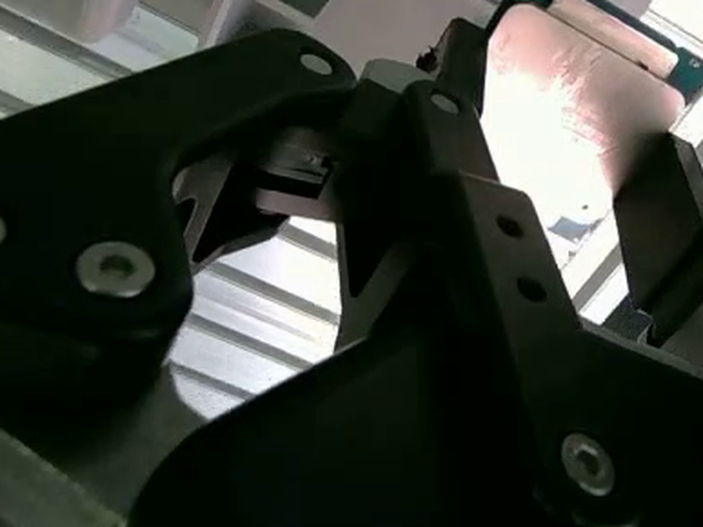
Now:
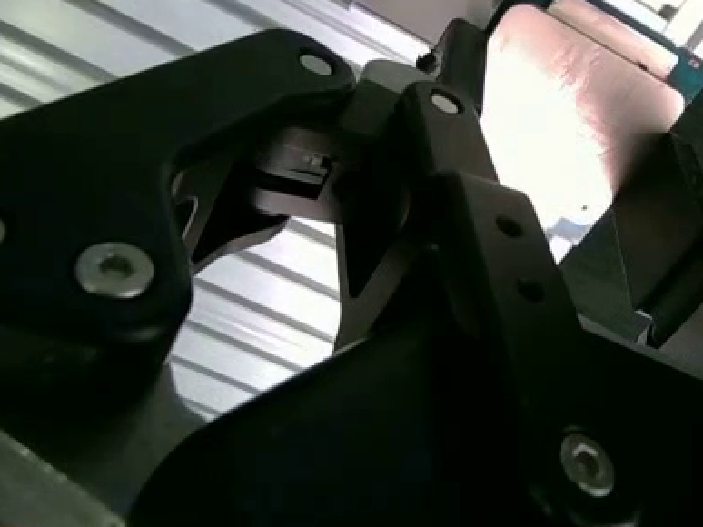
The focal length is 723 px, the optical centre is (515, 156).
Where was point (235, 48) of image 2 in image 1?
on the gripper
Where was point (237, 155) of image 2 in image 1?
on the gripper
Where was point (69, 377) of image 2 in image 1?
on the gripper
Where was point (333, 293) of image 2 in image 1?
hidden
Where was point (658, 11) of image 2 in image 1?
hidden
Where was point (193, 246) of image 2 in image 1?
on the gripper
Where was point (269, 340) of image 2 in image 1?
hidden
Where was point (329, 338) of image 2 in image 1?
hidden
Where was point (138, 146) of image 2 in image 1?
on the gripper
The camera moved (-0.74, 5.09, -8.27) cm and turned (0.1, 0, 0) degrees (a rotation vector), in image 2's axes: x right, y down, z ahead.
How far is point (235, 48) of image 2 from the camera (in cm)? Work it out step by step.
Same point in image 1: it moves with the camera, so can't triangulate
Depth by eye ≈ 10.2 cm
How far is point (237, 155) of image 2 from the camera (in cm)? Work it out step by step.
Same point in image 1: it moves with the camera, so can't triangulate
Depth by eye ≈ 9.7 cm
